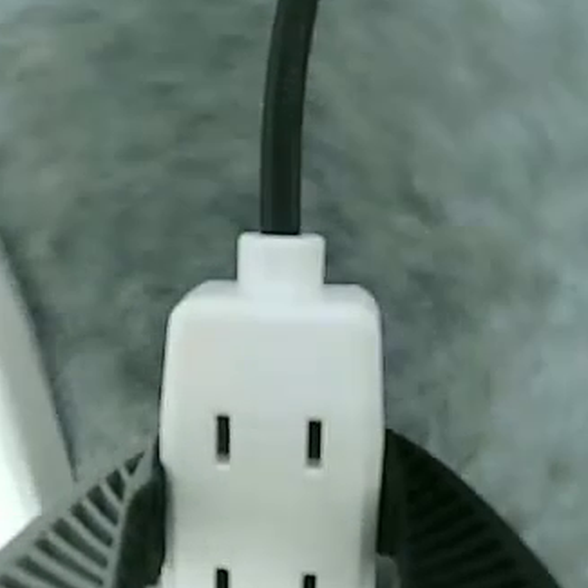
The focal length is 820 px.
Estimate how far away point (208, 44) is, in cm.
12.2
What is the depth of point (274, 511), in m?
0.112
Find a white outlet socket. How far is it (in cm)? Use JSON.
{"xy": [270, 362], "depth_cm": 10.9}
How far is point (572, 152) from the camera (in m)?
0.124
